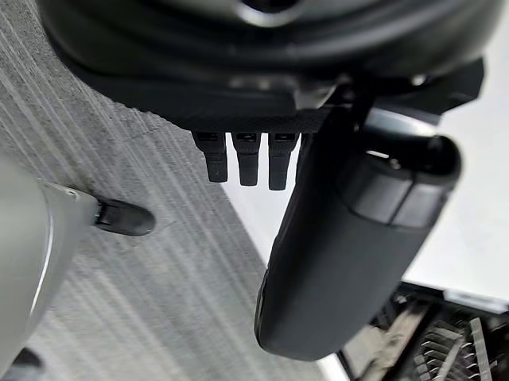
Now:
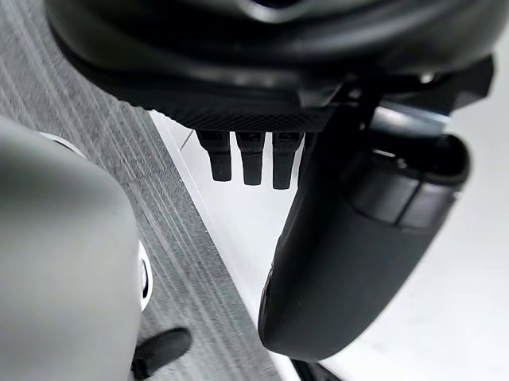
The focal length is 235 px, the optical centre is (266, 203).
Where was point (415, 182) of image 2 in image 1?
on the gripper
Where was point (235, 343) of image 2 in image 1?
[251, 281]
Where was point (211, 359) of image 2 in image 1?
[231, 296]
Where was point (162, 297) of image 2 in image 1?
[184, 241]
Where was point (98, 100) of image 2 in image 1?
hidden
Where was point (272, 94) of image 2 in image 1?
on the gripper
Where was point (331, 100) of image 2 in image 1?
on the gripper
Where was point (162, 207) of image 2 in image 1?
[176, 158]
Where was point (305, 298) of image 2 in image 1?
on the gripper
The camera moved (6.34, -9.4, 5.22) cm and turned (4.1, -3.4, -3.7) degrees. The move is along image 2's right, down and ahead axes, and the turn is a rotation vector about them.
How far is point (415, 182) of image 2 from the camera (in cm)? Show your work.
Match in image 1: it moves with the camera, so can't triangulate
Depth by eye ≈ 4.0 cm
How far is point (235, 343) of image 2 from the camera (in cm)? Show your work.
Match in image 1: (251, 281)
Lens distortion: small
With the camera's turn undone = (251, 281) rotated by (-4.1, 3.4, 3.7) degrees = (259, 299)
Shift in y = 299 - 343 = -44 px
Pixels from centre = 299 - 203 = 96 px
Depth = (focal length * move down - pixels from centre * move ahead) / shift = (235 * (-9.4) - 96 * 5.22) / (-44) = (-2209 - 501.12) / (-44) = -2710.12 / (-44) = 61.6 cm
